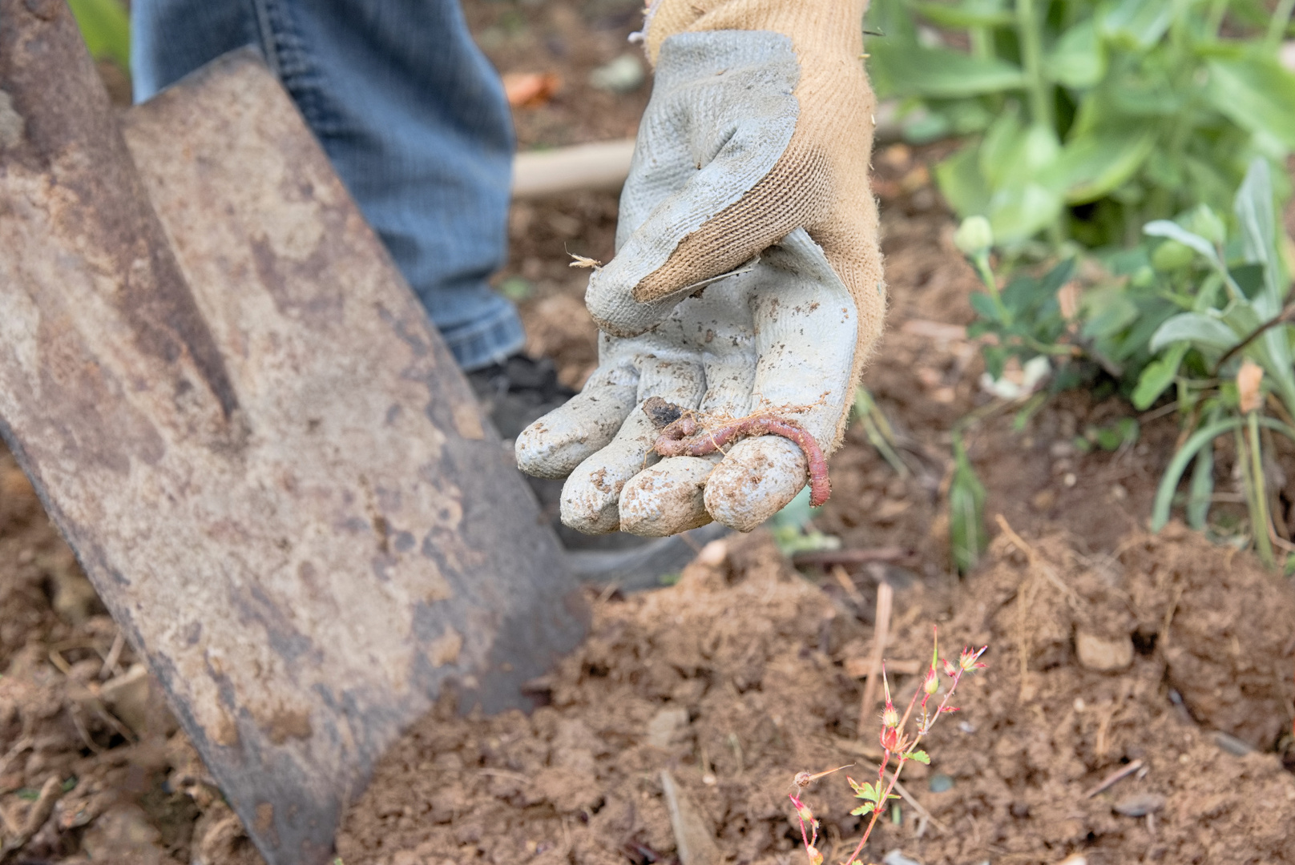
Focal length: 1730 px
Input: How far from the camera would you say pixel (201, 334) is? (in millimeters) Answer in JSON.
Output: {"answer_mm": 853}
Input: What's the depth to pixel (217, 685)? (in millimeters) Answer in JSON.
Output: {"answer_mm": 810}
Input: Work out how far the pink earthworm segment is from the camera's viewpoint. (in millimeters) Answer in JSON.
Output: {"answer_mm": 674}
